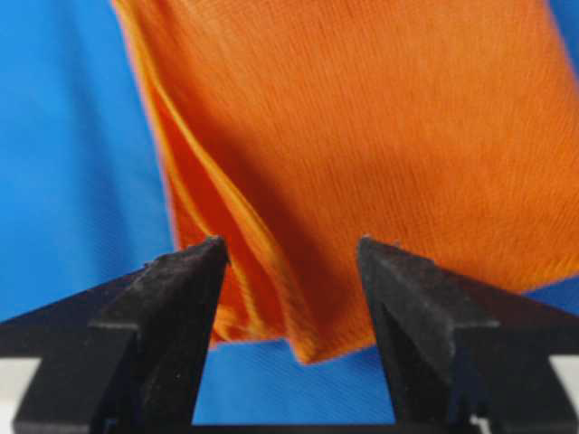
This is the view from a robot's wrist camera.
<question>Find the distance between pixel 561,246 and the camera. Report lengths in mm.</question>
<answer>188 mm</answer>
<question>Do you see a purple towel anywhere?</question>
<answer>no</answer>
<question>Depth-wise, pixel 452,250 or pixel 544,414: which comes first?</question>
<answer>pixel 544,414</answer>
